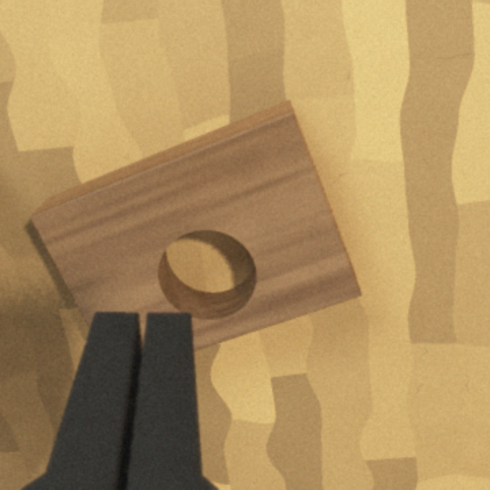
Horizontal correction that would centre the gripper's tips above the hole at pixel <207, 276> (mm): 28 millimetres
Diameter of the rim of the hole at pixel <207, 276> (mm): 28 millimetres
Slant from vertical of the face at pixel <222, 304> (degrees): 0 degrees
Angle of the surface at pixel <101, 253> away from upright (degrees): 90 degrees
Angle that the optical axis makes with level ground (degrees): 68 degrees
